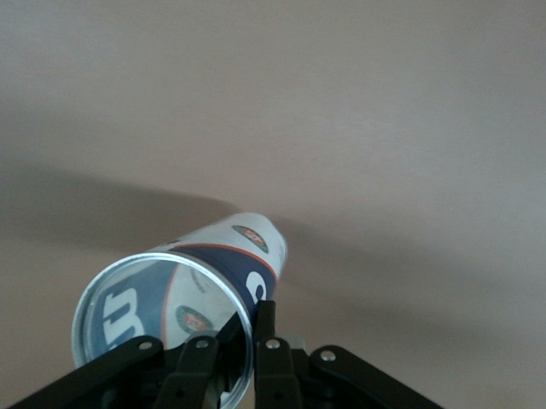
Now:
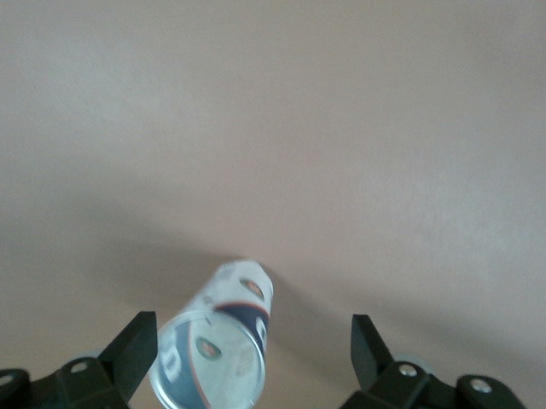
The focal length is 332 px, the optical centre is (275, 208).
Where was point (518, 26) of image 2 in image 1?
out of view
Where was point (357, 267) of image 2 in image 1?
[301, 213]
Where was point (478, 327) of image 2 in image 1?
[413, 257]
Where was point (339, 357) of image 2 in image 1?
[288, 303]
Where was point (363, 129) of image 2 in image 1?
[300, 59]
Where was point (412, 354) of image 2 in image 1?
[356, 290]
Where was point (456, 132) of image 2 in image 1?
[398, 60]
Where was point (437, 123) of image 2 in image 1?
[379, 50]
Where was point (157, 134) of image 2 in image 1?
[39, 71]
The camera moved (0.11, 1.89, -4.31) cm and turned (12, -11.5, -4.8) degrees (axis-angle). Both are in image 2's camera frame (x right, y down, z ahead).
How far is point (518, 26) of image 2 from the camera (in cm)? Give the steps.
In image 1: out of view, so can't triangulate
Estimated depth: about 40.4 cm
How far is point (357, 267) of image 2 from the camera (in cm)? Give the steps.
In image 1: (301, 213)
Lens distortion: small
Without the rotation = (301, 213) rotated by (-12, 11.5, 4.8) degrees = (368, 291)
Shift in y = 291 - 267 = 24 px
Pixels from centre = 291 - 208 = 83 px
Depth = (focal length * move down - pixels from centre * move ahead) / shift = (332 * 1.89 - 83 * (-4.31)) / 24 = (627.48 - (-357.73)) / 24 = 985.21 / 24 = 41.1 cm
